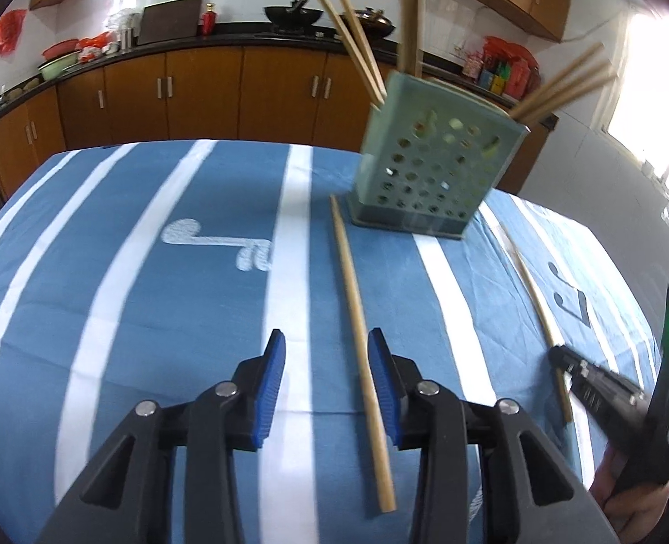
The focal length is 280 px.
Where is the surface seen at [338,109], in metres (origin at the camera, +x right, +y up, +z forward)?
(0.022, 0.763, 1.140)

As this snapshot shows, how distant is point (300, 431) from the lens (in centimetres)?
12.5

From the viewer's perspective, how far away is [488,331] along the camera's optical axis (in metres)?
0.194

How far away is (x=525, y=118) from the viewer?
0.161 m

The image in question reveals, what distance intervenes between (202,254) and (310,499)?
0.176 metres

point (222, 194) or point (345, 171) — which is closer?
point (222, 194)

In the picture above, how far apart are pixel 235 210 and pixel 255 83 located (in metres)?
1.110

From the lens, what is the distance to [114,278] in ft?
0.509

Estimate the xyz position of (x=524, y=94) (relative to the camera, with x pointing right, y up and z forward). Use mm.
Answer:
(1266, 1161, 1204)

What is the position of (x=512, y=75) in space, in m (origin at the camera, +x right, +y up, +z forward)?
(1.157, 1.255, 1.146)

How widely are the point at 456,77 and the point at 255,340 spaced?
1.524 m

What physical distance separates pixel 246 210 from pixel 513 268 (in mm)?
282

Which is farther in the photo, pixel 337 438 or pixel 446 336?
pixel 446 336

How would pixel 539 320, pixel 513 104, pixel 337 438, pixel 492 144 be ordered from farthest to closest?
pixel 513 104
pixel 539 320
pixel 492 144
pixel 337 438

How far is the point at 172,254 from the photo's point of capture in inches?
7.17

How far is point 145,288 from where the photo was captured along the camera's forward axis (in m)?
0.158

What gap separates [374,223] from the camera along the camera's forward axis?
9.73 inches

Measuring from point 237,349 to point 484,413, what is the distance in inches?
5.13

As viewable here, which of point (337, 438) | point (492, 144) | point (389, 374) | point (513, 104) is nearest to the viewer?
point (389, 374)

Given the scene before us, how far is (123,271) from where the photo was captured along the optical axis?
16.1 centimetres

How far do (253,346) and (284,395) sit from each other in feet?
0.115

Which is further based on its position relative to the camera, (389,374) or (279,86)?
(279,86)

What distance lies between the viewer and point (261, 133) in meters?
1.173
